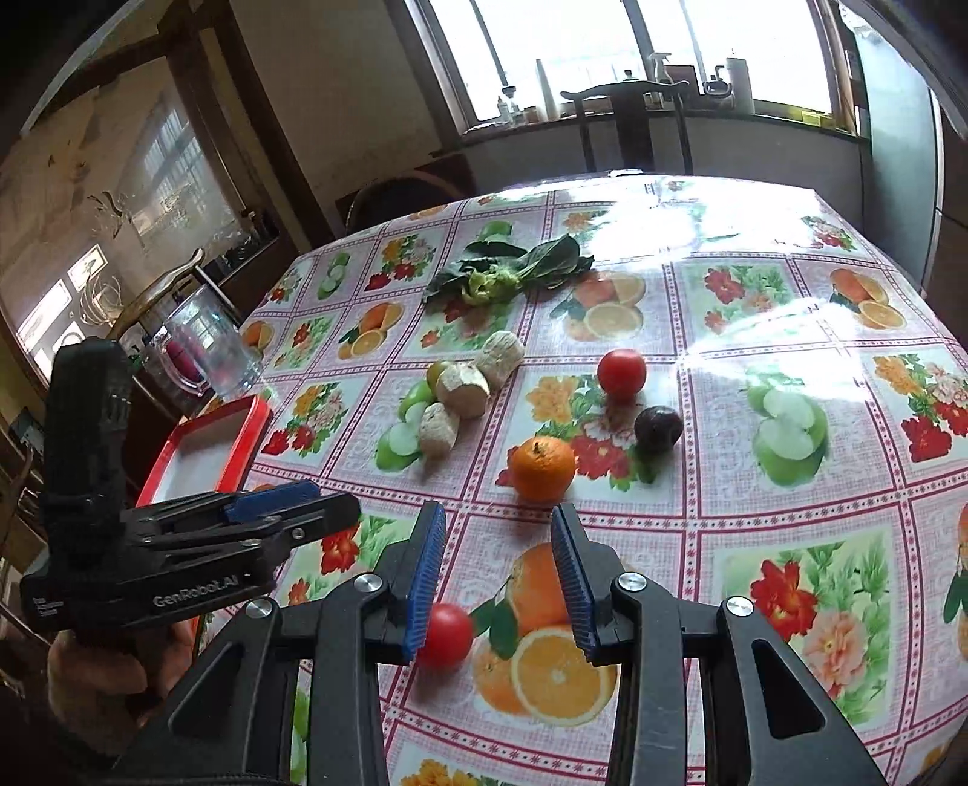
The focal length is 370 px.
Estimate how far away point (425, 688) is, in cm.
14.3
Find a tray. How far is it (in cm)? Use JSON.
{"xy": [258, 436], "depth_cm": 31.6}
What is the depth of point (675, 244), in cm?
29.8
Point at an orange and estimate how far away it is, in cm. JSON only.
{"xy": [542, 469], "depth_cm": 18.1}
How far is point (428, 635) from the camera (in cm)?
13.8
